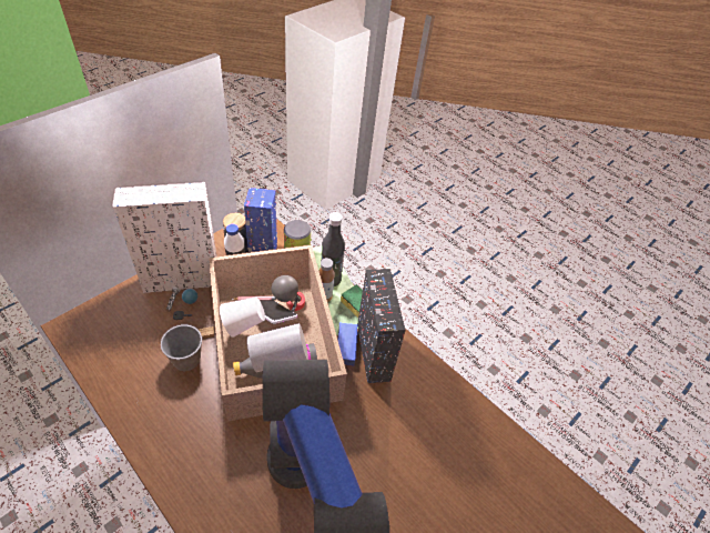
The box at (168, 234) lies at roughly 1.19m from the camera.
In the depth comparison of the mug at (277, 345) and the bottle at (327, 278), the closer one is the mug.
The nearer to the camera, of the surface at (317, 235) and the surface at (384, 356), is the surface at (384, 356).
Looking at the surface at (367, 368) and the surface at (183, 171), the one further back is the surface at (183, 171).
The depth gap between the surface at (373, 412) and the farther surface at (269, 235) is 0.19m.
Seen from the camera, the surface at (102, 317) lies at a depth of 1.26m.
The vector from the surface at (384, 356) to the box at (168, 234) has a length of 0.57m.
